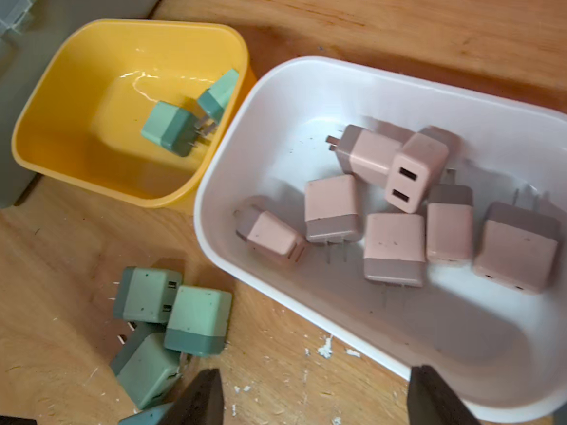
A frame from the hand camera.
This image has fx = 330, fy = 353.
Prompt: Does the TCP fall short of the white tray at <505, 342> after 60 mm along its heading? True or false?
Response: True.

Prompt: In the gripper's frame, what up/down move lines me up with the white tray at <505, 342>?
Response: Down by 8.6 cm.

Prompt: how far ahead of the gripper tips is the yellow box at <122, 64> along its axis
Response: About 34.9 cm.

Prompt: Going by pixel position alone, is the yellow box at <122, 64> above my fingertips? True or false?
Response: True.

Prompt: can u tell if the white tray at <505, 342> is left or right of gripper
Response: Right.

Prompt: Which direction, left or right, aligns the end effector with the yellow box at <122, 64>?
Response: Left.

